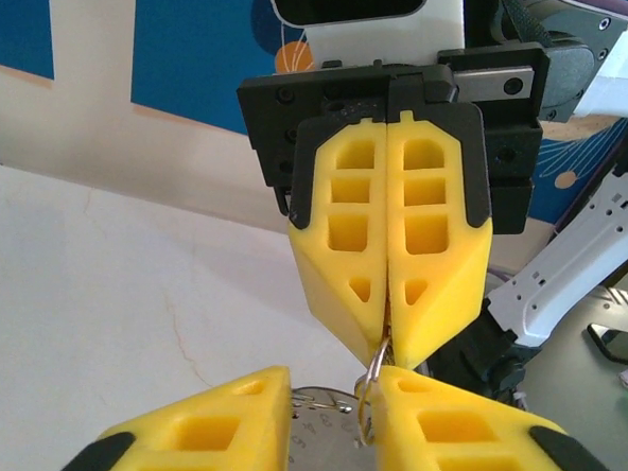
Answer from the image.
Q: Depth difference? the spot at pixel (135, 17) vs. the spot at pixel (524, 216). (in mm) Leave out the unit.
A: 419
Q: Need depth of the spot at pixel (108, 396) from the camera. (in mm) Leave out the unit.
A: 423
Q: State how much farther from the camera the spot at pixel (86, 76) is than the spot at pixel (478, 112). (in mm) Leave out the unit.
A: 511
Q: I need the actual distance from the spot at pixel (86, 76) to the spot at pixel (355, 222), not the on-screen one. (in mm) Leave out the unit.
A: 666
